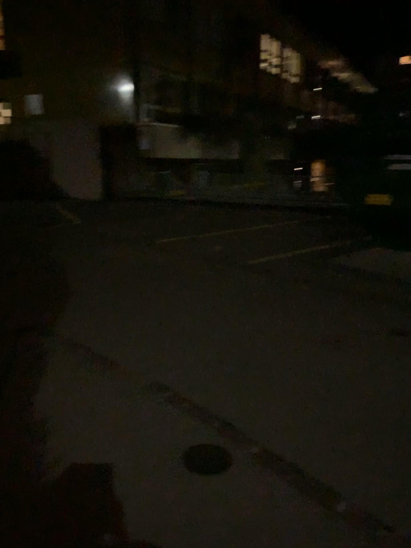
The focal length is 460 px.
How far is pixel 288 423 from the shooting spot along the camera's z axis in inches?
111

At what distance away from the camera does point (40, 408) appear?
9.48 feet

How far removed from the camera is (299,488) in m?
2.26

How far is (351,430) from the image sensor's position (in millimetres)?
2770

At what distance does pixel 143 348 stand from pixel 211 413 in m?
1.19

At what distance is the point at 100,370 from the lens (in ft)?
11.4

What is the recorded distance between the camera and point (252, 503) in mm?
2129

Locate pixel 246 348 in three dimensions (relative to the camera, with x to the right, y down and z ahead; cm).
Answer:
(36, 71, 398)

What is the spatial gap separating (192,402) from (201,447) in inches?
19.7

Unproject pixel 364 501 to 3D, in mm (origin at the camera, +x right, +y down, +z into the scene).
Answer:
(763, 1115, 2186)

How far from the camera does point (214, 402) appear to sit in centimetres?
305

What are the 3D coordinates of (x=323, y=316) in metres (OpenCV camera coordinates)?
(1.28, 0.53, 4.94)

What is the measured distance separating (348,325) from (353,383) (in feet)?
4.56

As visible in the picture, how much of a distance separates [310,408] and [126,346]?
1.69 meters

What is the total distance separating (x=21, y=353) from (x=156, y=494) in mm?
2118

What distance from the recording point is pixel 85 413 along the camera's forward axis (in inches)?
112

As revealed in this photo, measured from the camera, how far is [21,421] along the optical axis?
2742 mm
